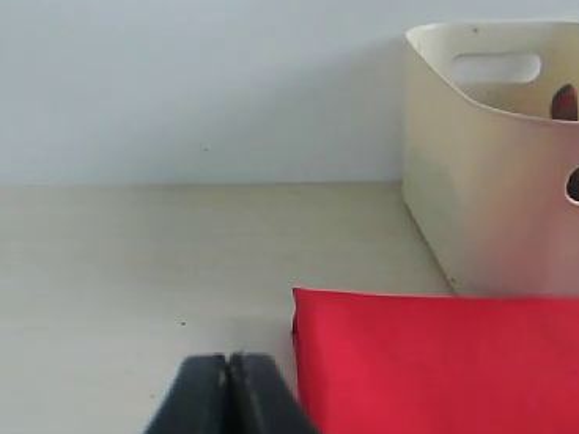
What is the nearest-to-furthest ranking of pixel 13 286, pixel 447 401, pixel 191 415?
pixel 191 415, pixel 447 401, pixel 13 286

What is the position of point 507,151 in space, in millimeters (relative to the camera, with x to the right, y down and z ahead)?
(130, -39, 480)

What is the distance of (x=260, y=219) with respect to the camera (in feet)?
2.121

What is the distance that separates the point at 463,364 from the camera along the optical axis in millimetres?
455

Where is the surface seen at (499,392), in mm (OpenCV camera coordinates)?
(113, 95, 437)

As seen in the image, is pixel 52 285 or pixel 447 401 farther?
pixel 52 285

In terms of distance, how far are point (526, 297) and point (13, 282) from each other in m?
0.349

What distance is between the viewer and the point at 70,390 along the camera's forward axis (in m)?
0.438

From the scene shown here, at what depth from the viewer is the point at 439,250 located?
58.3 centimetres

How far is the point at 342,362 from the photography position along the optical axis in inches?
17.50

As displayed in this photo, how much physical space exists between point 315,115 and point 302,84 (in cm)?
3.1

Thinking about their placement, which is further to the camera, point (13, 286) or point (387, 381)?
point (13, 286)

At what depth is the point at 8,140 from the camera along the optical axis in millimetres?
663

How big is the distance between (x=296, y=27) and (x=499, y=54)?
174 mm

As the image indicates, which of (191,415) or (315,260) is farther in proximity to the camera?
(315,260)

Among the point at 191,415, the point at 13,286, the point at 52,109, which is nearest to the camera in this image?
the point at 191,415

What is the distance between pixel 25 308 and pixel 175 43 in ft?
0.851

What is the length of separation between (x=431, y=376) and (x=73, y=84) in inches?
15.36

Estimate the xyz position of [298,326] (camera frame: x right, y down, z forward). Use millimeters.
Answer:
(5, 67, 477)

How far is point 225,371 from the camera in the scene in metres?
0.108

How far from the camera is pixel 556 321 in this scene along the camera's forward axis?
1.617ft

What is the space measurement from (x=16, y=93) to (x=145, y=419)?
1.211 ft

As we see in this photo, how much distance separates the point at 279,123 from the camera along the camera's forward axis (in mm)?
684
